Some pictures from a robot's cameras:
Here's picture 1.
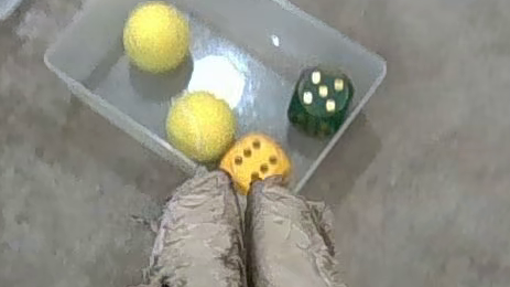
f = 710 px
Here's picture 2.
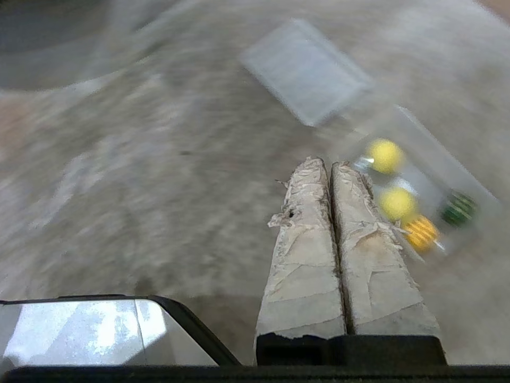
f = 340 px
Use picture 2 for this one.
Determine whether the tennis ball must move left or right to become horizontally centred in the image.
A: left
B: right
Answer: A
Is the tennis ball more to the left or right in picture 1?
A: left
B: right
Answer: A
